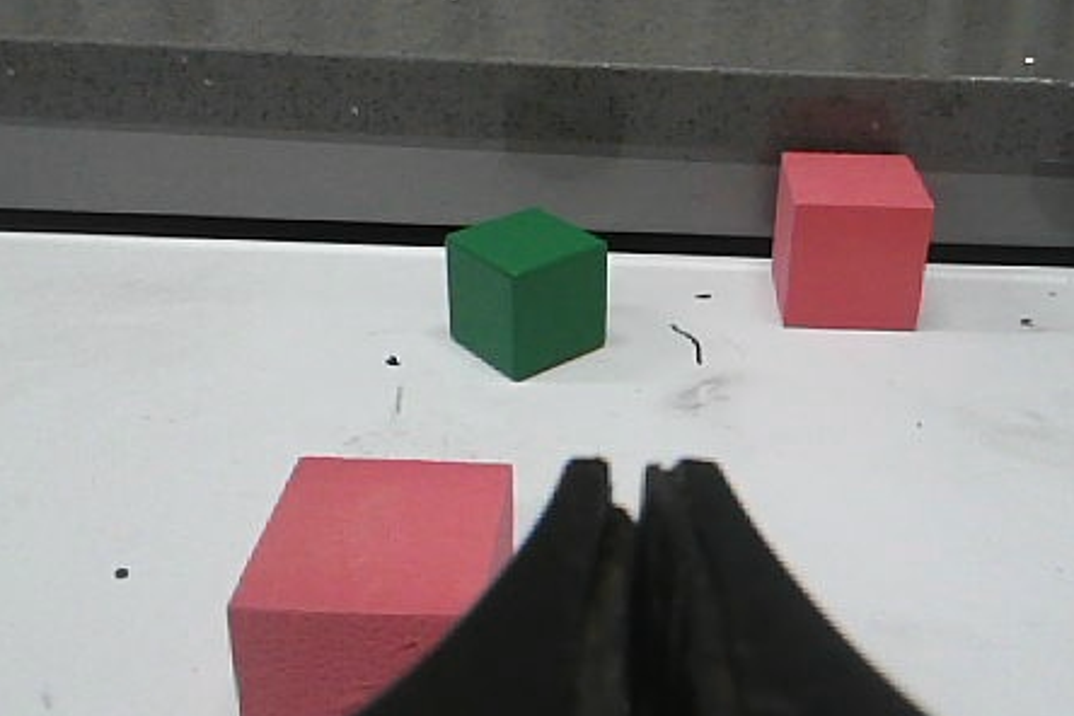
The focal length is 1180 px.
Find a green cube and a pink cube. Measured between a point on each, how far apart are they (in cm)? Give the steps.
Green cube: at (526, 269), depth: about 46.6 cm
Pink cube: at (855, 214), depth: about 50.6 cm
Difference in the image plane: about 13.8 cm
Depth difference = 50.6 - 46.6 = 4.0 cm
Total distance = sqrt(difference in the image plane^2 + depth difference^2) = sqrt(13.8^2 + 4.0^2) = 14.4 cm
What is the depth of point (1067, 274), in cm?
59.2
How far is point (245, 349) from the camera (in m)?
0.50
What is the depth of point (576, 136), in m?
0.57
